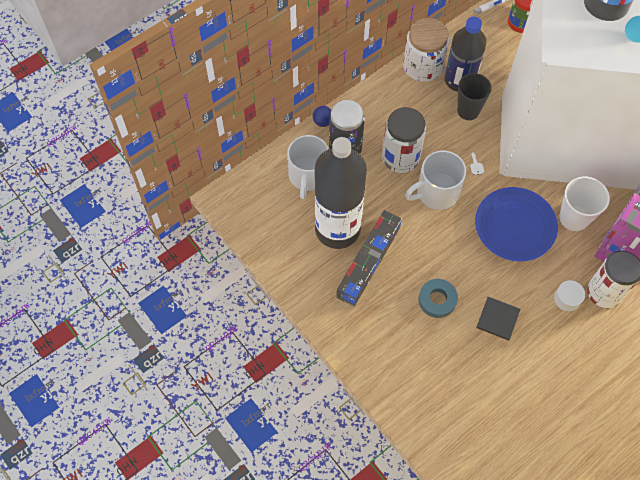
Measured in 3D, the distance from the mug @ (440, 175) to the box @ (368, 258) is 25 centimeters.
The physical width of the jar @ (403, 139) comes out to 7 centimeters.
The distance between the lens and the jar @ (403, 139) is 168 centimeters.
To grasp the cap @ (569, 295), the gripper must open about 6 centimeters.
